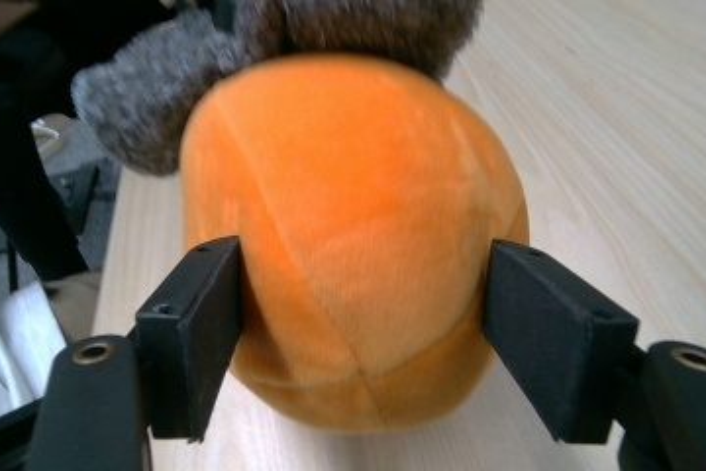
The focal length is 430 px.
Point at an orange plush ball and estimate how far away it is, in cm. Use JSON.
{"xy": [346, 167], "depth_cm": 9.1}
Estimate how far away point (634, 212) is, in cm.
21.9
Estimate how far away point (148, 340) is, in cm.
6.5
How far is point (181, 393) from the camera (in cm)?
6.7
